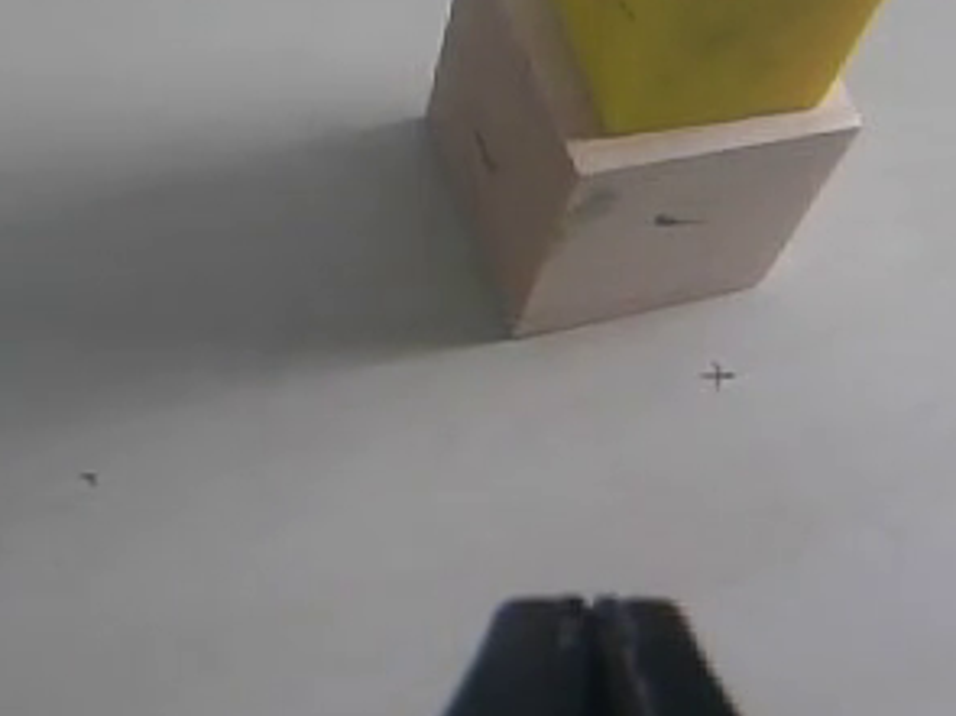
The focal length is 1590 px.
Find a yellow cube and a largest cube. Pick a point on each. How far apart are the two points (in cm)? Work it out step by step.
Yellow cube: pixel (691, 27), depth: about 35.0 cm
Largest cube: pixel (597, 228), depth: about 39.6 cm
Difference across the image: about 4.7 cm
Depth difference = 39.6 - 35.0 = 4.6 cm
Straight-line distance = sqrt(difference across the image^2 + depth difference^2) = sqrt(4.7^2 + 4.6^2) = 6.6 cm
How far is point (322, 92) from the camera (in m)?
0.464
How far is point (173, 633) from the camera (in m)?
0.371
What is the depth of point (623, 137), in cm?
37.9
